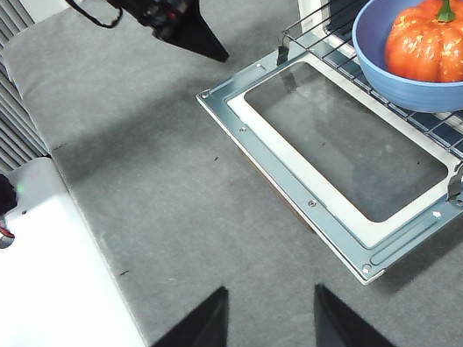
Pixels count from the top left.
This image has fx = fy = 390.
Operator: Report the distance the pumpkin at [439, 40] lies ahead of the fingertips along the gripper's heading.
Robot: 0.211m.
Operator: Before grasping the pumpkin at [439, 40], does the gripper need to go left? True or false?
Robot: False.
Operator: From the gripper's perspective, how far above or below its aim is the pumpkin at [439, 40]?
Robot: 0.078m up.
